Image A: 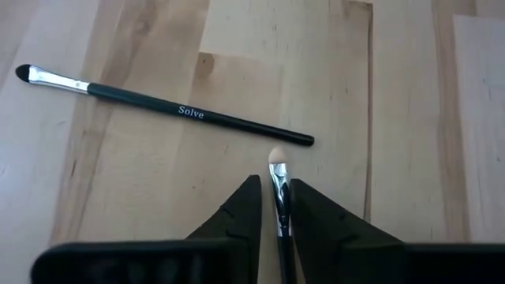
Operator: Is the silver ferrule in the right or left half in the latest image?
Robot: left
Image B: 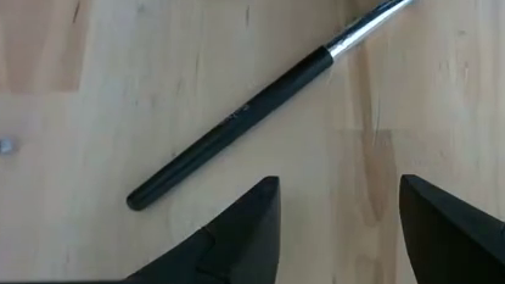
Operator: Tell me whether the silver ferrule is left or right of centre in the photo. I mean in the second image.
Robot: right
